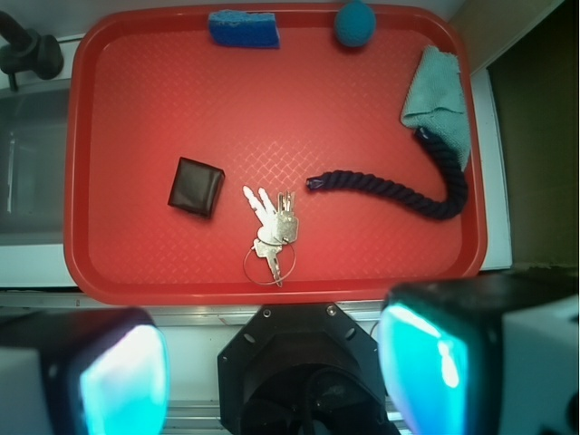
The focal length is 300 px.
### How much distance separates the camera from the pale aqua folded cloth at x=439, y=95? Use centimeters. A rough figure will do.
29

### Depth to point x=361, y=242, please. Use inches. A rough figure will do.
11

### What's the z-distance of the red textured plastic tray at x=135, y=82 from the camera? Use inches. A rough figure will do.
12

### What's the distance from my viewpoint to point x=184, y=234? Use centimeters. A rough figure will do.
29

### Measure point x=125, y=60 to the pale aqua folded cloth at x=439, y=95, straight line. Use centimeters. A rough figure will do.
33

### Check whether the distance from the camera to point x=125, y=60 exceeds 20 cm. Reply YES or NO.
YES

